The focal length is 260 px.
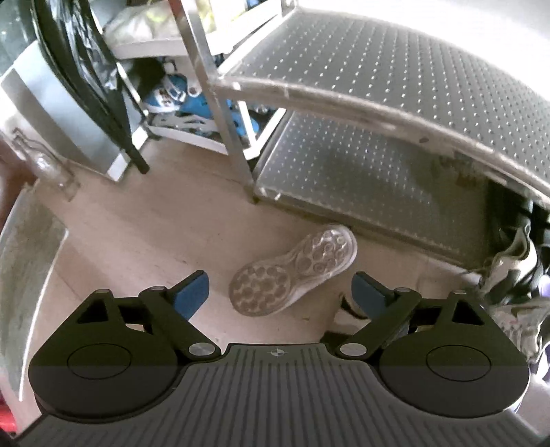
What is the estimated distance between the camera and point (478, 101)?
23.9cm

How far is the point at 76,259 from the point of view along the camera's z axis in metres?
0.54

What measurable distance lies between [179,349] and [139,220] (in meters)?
0.61

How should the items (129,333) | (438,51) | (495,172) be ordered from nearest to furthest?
(129,333), (495,172), (438,51)

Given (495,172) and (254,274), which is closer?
(495,172)

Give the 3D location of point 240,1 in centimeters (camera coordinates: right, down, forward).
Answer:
(-6.5, -35.4, 29.7)

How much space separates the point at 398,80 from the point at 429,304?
0.28m

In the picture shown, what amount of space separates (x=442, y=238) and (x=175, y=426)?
0.54 metres

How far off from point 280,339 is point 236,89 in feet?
1.37

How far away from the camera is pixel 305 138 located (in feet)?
1.85

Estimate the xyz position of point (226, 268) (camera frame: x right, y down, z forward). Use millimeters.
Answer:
(-112, 101, 506)

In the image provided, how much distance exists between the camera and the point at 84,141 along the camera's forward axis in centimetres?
46.1

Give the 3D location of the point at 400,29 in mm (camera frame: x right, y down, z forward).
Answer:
(221, -350, 331)

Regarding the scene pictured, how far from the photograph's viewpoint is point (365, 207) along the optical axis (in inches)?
19.01

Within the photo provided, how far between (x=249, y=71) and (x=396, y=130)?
0.19m

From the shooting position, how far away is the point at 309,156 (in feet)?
1.78

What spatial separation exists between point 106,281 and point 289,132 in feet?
1.91

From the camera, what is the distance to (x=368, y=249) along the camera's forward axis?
0.50 m

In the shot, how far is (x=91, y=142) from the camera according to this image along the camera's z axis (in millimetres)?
481

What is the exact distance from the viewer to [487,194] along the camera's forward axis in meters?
0.46

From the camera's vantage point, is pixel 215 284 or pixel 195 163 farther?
pixel 195 163

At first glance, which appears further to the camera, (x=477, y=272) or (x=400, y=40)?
(x=477, y=272)

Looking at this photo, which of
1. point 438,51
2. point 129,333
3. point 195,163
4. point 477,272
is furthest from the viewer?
point 195,163
